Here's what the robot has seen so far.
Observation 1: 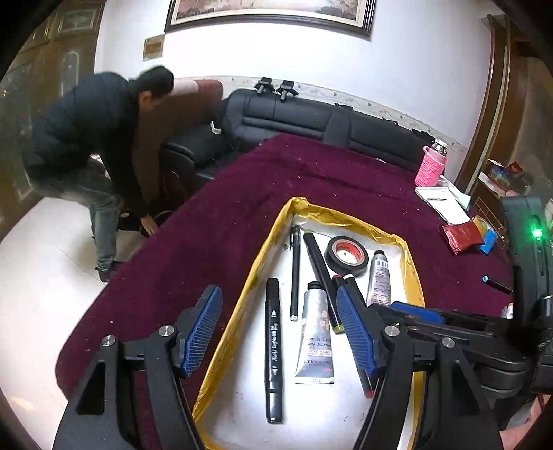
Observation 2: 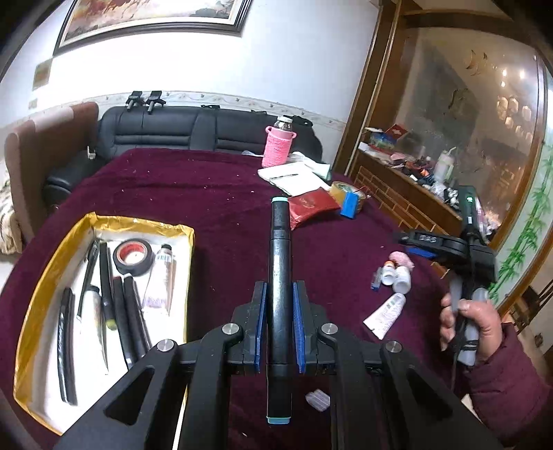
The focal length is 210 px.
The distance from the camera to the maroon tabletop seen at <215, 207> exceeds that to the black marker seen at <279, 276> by 30.1 cm.
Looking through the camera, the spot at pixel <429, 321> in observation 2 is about 28.8 cm away.
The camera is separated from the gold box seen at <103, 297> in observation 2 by 17.5 cm.
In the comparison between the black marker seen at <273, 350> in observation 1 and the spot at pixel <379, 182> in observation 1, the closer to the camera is the black marker seen at <273, 350> in observation 1.
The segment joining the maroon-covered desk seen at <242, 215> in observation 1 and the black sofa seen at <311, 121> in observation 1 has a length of 131.2 cm.
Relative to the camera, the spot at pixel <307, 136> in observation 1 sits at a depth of 138.0 cm.
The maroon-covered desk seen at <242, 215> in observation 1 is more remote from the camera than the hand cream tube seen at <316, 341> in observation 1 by 13.6 cm.
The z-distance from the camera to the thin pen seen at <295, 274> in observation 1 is 23.4 cm.
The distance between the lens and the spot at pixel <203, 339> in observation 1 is 8.2 cm.
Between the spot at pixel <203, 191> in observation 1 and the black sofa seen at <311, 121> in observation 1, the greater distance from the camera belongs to the black sofa seen at <311, 121> in observation 1.
